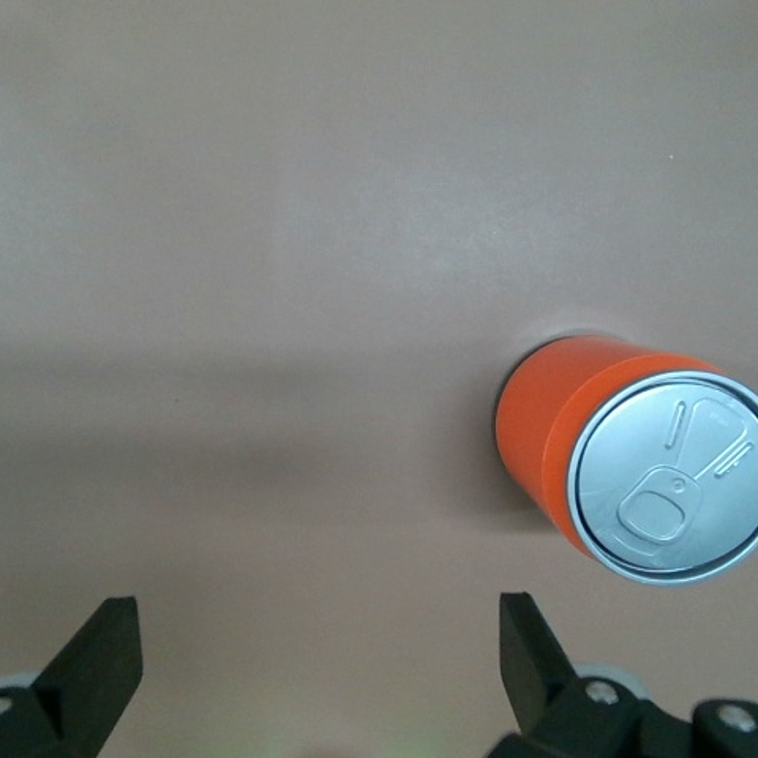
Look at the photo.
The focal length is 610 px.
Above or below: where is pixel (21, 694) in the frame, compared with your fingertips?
Pixel (21, 694) appears below the fingertips in the frame.
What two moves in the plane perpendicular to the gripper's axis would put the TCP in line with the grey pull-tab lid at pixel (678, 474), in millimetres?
It's 244 millimetres right and 40 millimetres down.
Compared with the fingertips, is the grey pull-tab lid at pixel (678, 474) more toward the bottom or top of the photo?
The grey pull-tab lid at pixel (678, 474) is nearer the top of the photo than the fingertips.
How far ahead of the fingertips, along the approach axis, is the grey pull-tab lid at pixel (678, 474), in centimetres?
27.3 centimetres or so.
